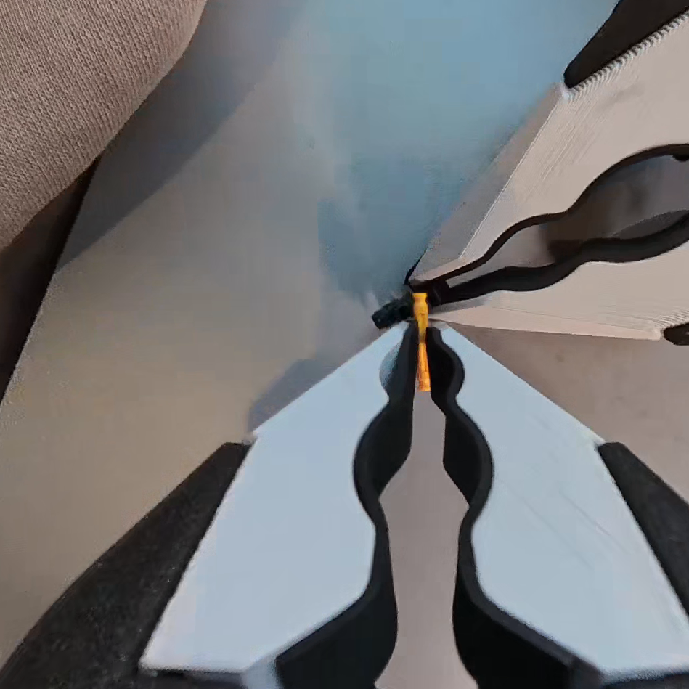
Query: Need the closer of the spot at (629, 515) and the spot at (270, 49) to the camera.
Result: The spot at (629, 515)
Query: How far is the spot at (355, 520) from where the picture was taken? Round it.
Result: 3 inches
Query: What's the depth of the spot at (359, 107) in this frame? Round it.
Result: 7 inches
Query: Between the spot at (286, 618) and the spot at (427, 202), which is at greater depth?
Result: The spot at (427, 202)
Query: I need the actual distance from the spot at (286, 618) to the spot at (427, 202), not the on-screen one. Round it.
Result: 5 inches
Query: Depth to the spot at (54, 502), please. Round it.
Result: 7 inches
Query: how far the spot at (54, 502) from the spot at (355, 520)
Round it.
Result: 5 inches
